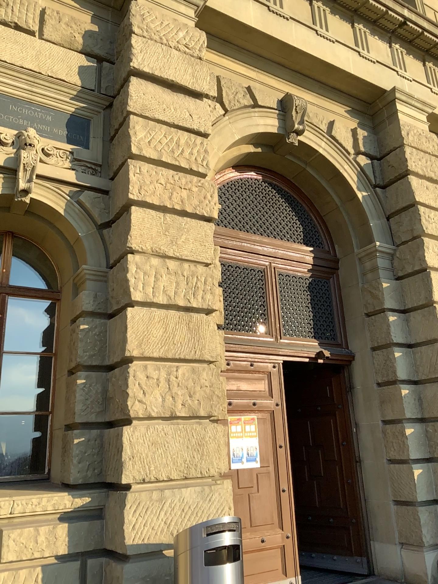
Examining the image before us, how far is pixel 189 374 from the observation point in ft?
14.6

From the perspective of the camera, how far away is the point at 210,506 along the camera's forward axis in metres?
4.18

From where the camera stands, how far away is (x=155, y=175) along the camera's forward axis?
4.89 metres

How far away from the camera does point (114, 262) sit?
462 centimetres

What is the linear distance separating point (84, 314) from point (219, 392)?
1530 mm

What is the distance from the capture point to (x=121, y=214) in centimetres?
475

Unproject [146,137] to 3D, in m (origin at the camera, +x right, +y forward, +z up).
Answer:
(-0.73, 4.94, 1.51)

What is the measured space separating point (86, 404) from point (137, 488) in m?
0.91

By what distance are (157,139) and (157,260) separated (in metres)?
1.31

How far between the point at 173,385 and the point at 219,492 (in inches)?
39.8

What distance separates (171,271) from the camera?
15.3 ft

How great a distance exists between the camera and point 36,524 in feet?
12.7

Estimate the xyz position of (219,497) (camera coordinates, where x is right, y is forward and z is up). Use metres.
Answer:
(0.01, 4.25, -1.85)

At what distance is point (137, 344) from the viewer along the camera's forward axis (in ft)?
14.0

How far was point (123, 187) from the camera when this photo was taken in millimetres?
4770

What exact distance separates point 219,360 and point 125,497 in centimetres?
144

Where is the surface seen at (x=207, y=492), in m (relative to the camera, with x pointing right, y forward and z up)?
(-0.09, 4.20, -1.79)

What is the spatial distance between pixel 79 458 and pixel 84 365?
83cm
